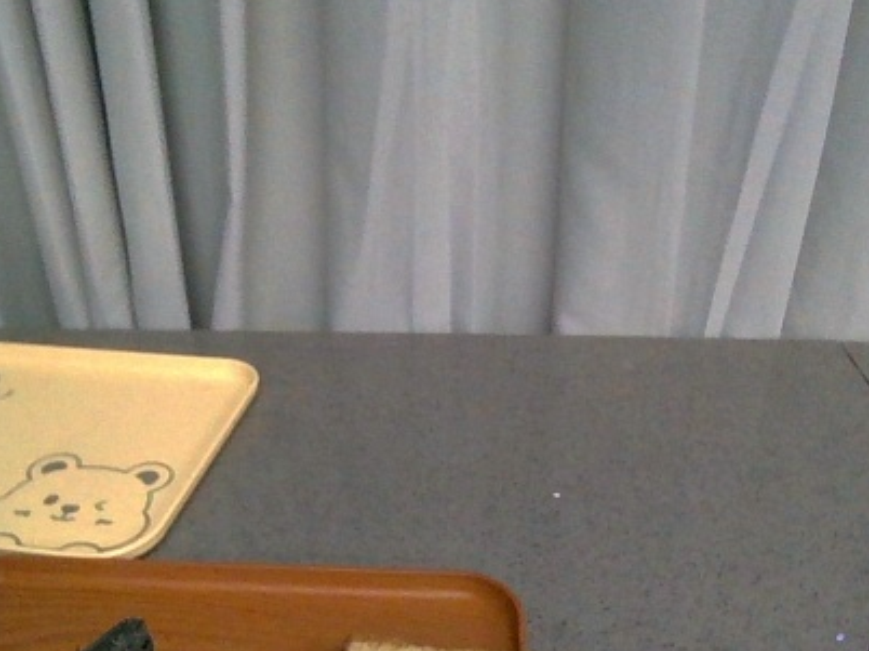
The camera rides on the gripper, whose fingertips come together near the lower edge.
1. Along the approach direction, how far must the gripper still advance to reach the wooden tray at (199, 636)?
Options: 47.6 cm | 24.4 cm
24.4 cm
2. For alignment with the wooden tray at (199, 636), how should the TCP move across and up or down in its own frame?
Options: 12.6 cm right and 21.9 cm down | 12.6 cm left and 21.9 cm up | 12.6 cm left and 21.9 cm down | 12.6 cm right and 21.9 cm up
12.6 cm left and 21.9 cm down
